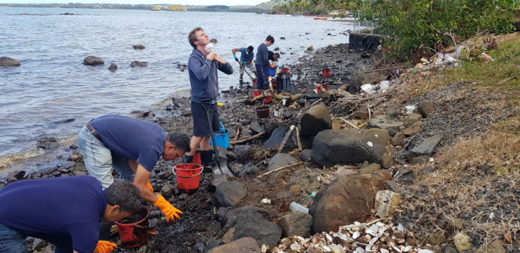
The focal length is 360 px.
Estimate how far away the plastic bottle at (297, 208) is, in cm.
404.7
